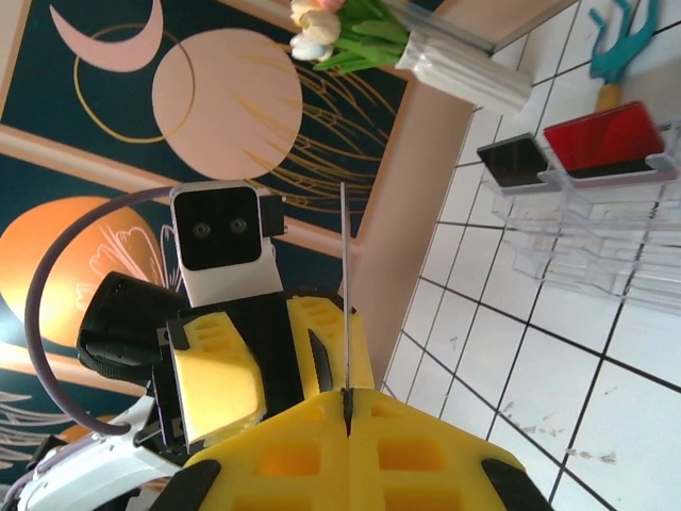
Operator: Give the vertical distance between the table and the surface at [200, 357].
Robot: 30.8 cm
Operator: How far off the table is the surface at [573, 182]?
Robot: 7.7 cm
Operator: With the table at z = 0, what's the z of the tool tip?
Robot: 27.3 cm
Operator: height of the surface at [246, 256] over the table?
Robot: 30.2 cm
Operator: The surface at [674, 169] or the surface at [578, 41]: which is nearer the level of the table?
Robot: The surface at [578, 41]
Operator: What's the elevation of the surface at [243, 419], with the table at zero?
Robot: 28.9 cm
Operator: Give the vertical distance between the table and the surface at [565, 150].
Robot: 9.8 cm
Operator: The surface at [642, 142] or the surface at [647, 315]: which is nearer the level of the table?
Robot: The surface at [647, 315]
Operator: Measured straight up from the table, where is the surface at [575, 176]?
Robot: 8.1 cm
